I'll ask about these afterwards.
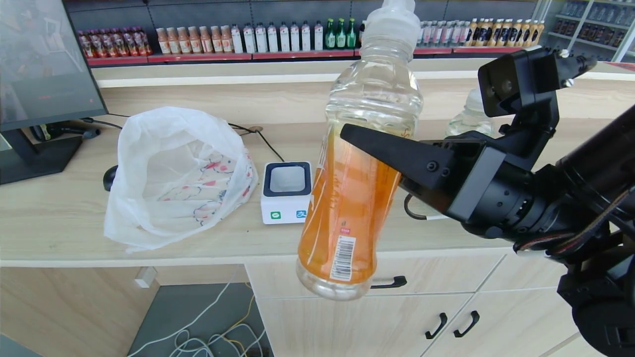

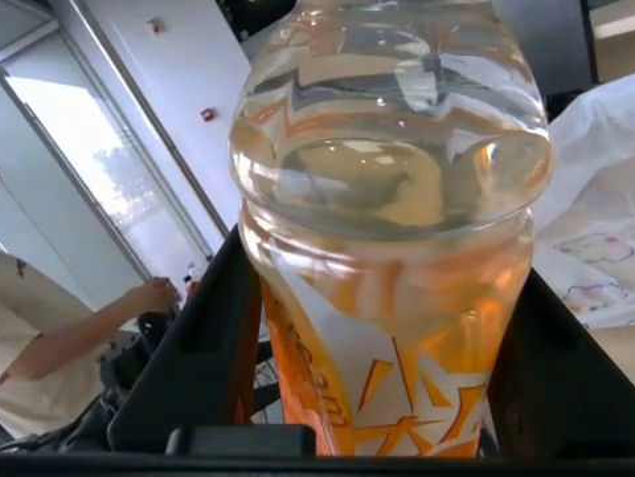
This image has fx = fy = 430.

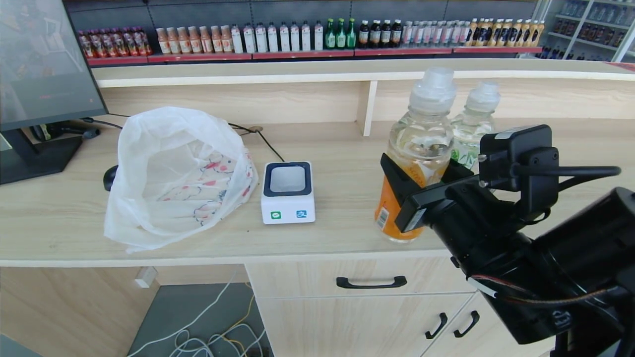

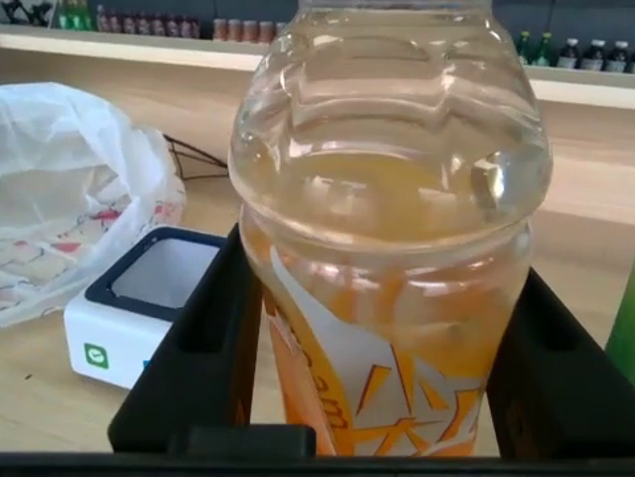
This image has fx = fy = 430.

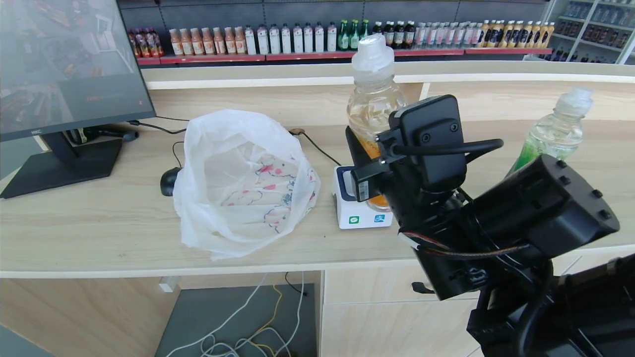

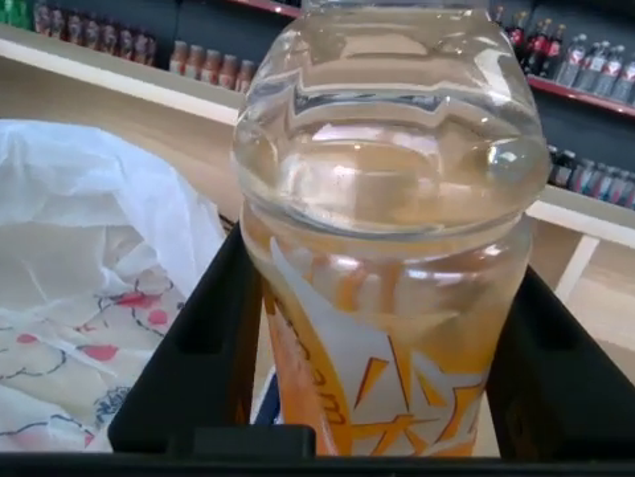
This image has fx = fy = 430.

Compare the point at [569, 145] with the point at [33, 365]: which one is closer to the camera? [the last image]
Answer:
The point at [33, 365].
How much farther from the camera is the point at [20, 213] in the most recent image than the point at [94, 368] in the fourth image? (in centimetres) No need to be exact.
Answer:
13 cm.
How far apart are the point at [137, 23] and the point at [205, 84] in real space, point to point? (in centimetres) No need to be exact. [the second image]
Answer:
68 cm.
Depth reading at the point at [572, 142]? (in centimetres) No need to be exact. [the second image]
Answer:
55 cm.
